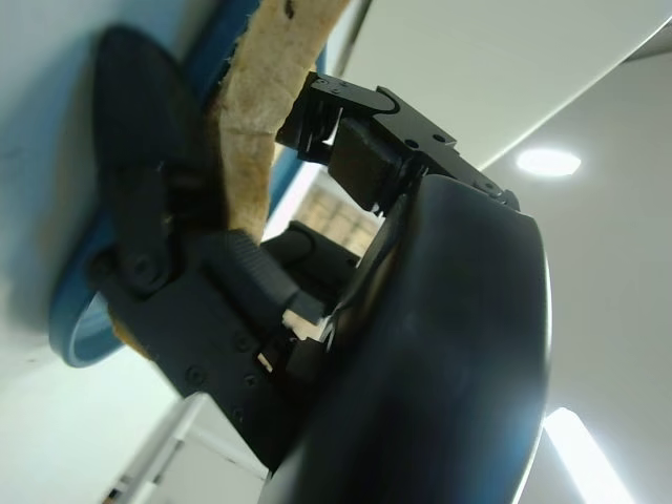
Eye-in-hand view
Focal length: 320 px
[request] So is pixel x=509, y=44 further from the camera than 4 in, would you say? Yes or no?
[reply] Yes
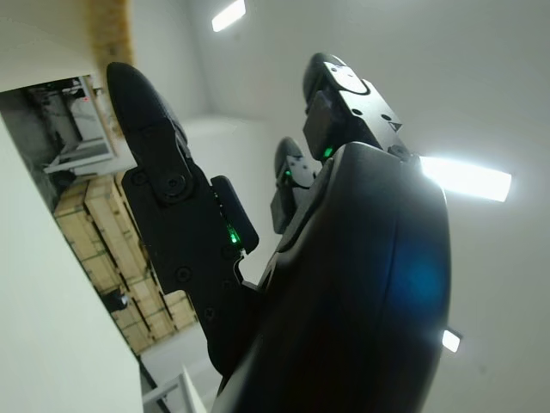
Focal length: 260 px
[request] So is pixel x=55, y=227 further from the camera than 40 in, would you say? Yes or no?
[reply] No
